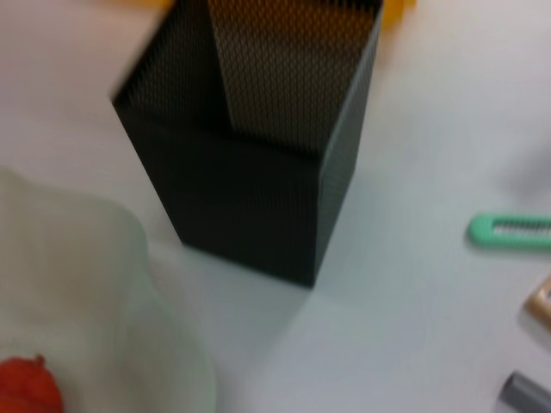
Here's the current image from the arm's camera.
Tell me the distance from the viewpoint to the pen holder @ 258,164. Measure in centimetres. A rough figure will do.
approximately 17 cm

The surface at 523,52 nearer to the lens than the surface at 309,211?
no

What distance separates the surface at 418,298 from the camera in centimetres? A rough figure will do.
approximately 25 cm

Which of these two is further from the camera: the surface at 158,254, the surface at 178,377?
the surface at 158,254

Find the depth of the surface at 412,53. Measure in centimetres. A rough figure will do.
approximately 32 cm

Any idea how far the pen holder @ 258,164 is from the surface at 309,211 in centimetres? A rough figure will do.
approximately 3 cm

